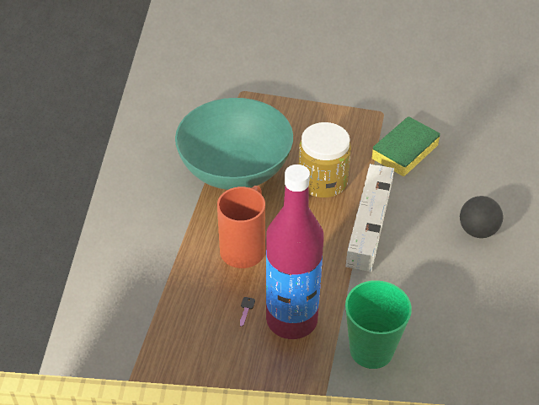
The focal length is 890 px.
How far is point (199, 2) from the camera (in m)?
1.848
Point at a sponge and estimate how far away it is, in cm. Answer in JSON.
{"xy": [405, 146], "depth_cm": 151.1}
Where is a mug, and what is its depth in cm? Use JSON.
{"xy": [242, 234], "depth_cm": 130.9}
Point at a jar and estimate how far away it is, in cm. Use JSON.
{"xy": [326, 159], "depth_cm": 140.0}
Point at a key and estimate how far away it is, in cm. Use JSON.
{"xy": [247, 307], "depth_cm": 131.2}
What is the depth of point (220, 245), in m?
1.362
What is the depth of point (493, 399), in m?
1.213
